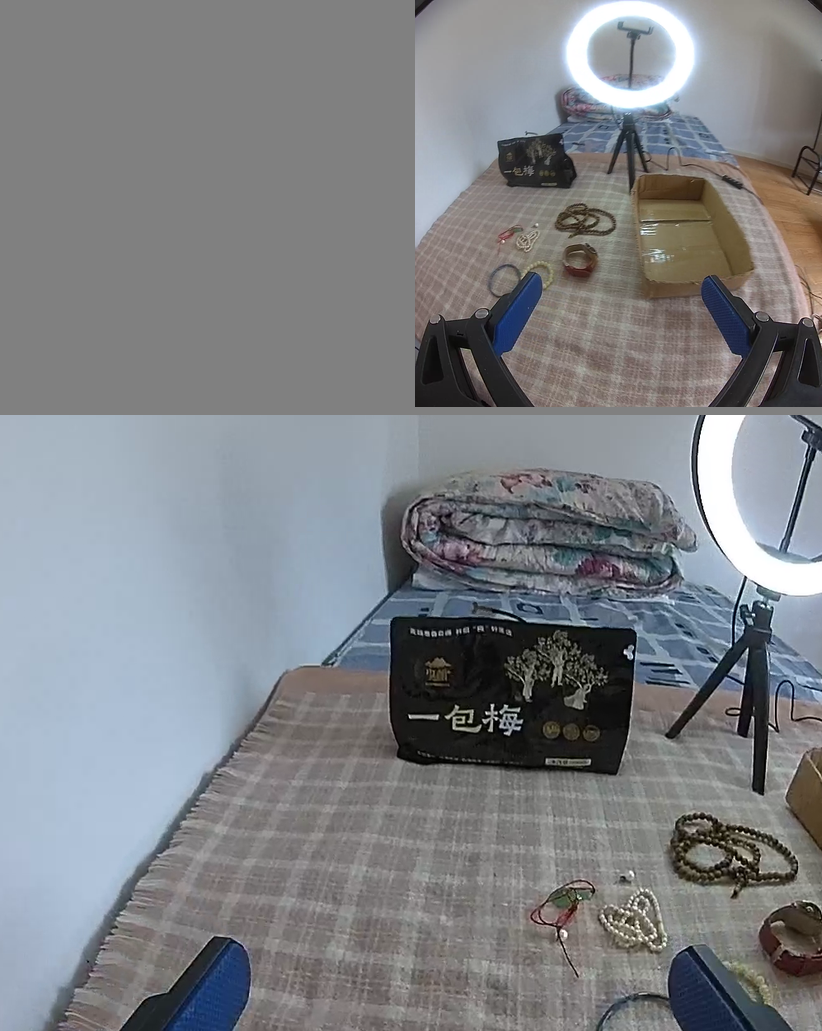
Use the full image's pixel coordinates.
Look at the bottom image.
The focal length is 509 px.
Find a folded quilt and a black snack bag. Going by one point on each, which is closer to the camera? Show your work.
Folded quilt: pixel (543, 533), depth ≈ 111.5 cm
Black snack bag: pixel (514, 701), depth ≈ 48.8 cm
Comparison: 48.8 < 111.5
Closer to the camera: black snack bag
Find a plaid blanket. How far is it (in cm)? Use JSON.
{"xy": [370, 941], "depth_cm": 33.7}
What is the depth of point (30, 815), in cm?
26.1
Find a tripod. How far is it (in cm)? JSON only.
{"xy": [758, 664], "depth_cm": 46.1}
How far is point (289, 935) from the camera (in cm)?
33.8
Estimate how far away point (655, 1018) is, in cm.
28.3
